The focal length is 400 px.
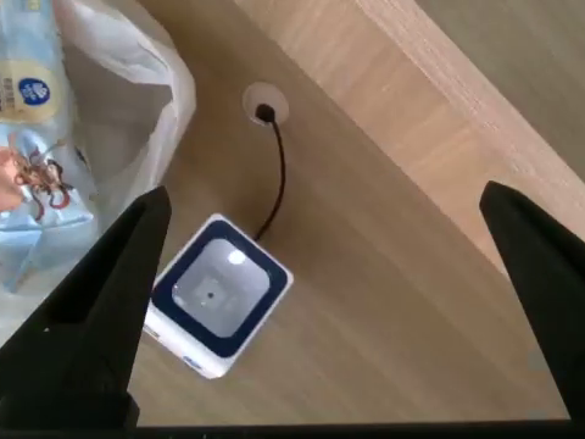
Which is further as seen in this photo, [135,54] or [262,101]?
[262,101]

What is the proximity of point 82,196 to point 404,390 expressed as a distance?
37.8 centimetres

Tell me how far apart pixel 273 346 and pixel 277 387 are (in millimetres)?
38

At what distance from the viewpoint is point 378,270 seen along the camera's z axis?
0.47 m

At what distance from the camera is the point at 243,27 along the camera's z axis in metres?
0.48

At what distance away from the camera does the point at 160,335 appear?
1.041 ft

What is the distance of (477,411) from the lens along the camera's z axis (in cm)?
46.9

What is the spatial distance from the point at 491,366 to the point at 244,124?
16.72 inches

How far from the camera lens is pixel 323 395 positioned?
0.40 meters

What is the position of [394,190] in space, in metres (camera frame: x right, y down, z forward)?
(0.129, -0.036, 0.503)

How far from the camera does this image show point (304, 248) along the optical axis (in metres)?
0.44

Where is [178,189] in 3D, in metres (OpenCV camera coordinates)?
(-0.116, -0.031, 0.406)

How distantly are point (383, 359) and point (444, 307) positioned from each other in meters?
0.11

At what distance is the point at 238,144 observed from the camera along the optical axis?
0.44 m

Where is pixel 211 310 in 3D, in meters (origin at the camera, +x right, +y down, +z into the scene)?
(-0.066, 0.074, 0.322)

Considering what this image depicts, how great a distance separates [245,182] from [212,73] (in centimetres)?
13.4

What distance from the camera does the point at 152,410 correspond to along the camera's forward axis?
0.34 m

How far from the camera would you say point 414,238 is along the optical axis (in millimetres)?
499

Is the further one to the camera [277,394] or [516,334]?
[516,334]

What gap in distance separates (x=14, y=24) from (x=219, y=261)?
0.770ft
